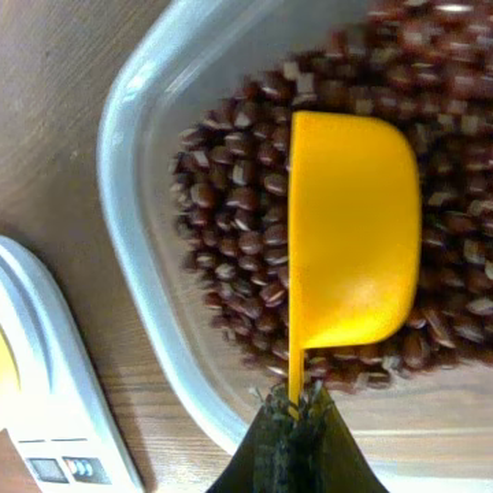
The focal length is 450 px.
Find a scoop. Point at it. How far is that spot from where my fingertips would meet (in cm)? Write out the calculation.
Where the fingertips would meet: at (304, 408), depth ≈ 9.5 cm
Scoop: at (354, 185), depth ≈ 9.9 cm
Ahead = object depth − fingertip depth = 9.9 − 9.5 = 0.4 cm
Right of the fingertips ≈ 1.1 cm
Down from the fingertips ≈ -4.8 cm
Total distance = √(ahead² + right² + down²) = √(0.4² + 1.1² + (-4.8)²) = 4.9 cm
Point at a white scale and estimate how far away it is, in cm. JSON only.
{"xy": [65, 436], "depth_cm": 31.8}
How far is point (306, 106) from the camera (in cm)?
11.8
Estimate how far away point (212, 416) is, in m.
0.13
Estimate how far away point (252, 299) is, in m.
0.13
